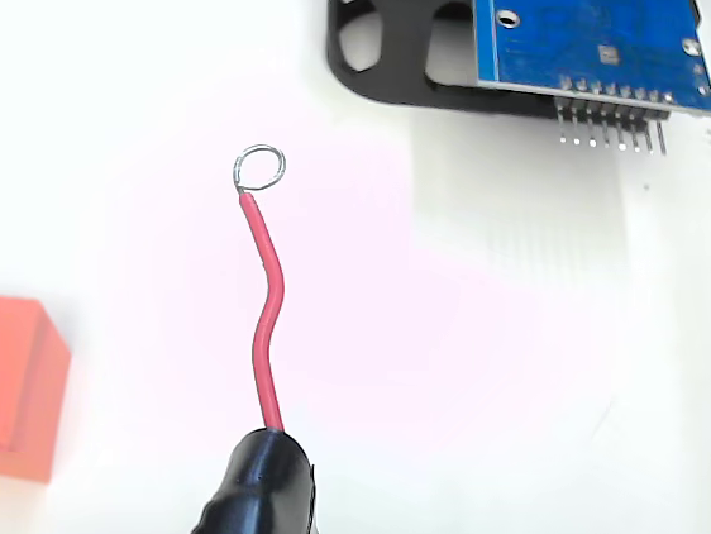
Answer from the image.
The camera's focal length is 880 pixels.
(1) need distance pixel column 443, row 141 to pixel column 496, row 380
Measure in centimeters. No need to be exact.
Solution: 11 cm
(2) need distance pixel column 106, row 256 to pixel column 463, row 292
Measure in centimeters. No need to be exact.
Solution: 13 cm
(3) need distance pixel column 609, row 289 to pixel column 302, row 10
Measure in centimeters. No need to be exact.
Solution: 19 cm
